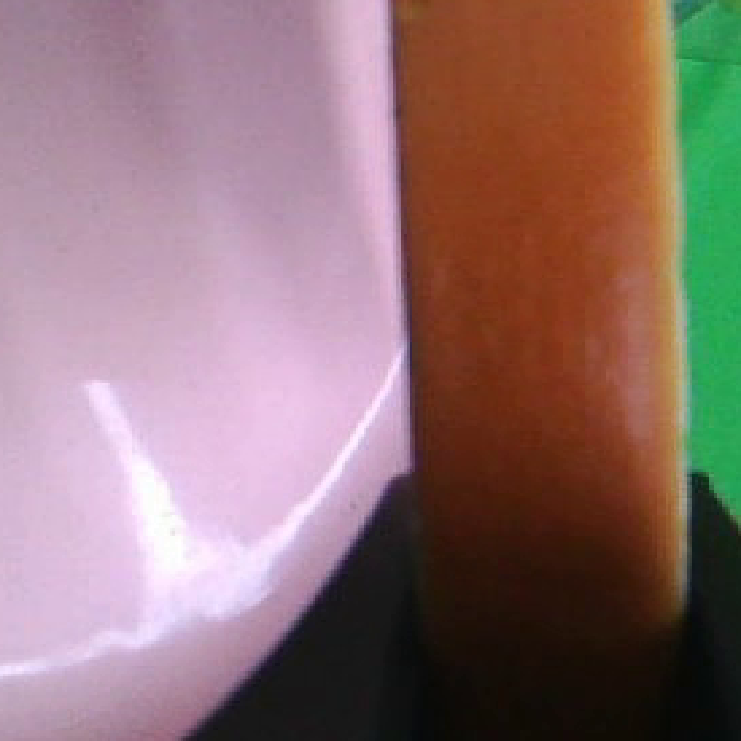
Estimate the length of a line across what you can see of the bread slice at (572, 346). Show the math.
Actual span: about 1.6 cm
Opposite edges: (413, 354), (680, 342)
Apparent span = sqrt((680 - 413)^2 + (354 - 342)^2) = 267 px
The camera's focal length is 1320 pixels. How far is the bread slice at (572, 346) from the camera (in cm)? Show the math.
Depth = focal length * actual span / apparent span = 1320 * 1.6 / 267 = 7.9 cm
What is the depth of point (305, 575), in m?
0.25
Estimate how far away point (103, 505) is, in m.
0.23
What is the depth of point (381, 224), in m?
0.27
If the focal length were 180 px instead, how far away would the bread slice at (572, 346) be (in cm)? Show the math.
Depth = focal length * actual span / apparent span = 180 * 1.6 / 267 = 1.1 cm
